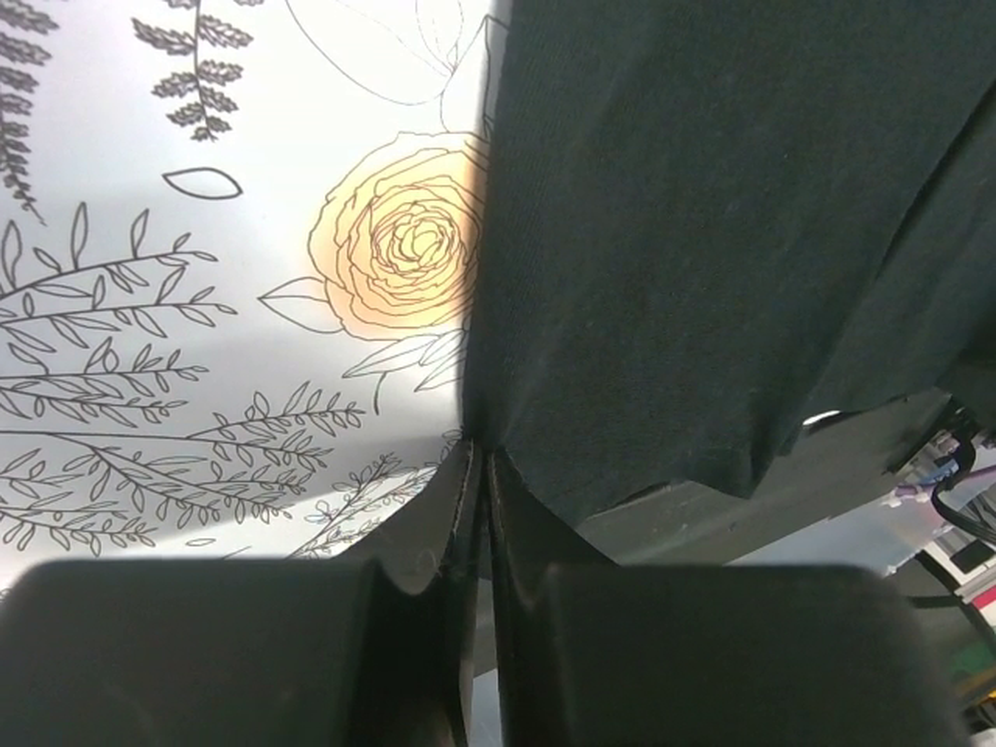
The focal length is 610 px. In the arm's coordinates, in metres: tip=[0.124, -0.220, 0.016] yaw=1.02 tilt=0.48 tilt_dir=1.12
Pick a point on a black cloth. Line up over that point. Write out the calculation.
Black cloth: pixel (741, 229)
Where the gripper would land: (478, 450)
Gap right in the picture ≈ 0.061 m
Gap up in the picture ≈ 0.047 m
Picture right, in the arm's axes = (cos(yaw), sin(yaw)) = (cos(1.02), sin(1.02)) = (0.523, 0.852)
Picture up, in the arm's axes = (-sin(yaw), cos(yaw)) = (-0.852, 0.523)
Move = gap right × picture right + gap up × picture up = 0.061 × (0.523, 0.852) + 0.047 × (-0.852, 0.523) = (-0.008, 0.077) m
New position = tip + move = (0.124, -0.220) + (-0.008, 0.077) = (0.116, -0.143) m
Distance to move = √((-0.008)² + 0.077²) = 0.077 m
Lined up already (within 0.02 m)? 0.077 ≥ 0.02, so no
